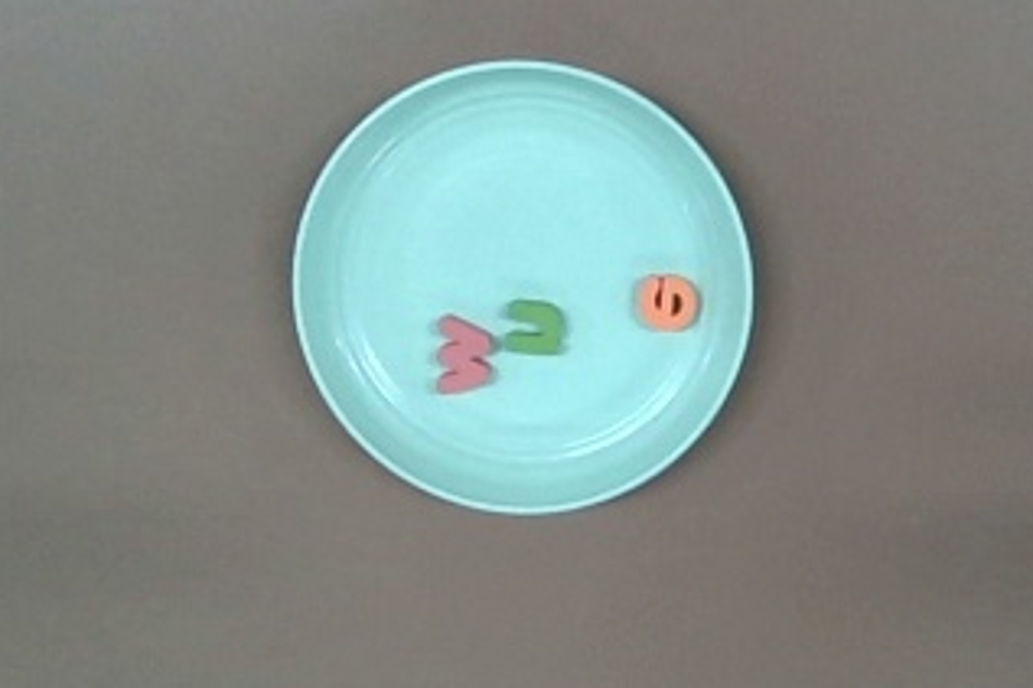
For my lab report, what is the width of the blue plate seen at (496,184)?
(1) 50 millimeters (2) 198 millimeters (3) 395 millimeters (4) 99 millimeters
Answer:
2
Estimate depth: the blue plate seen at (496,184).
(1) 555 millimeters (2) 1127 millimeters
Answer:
1
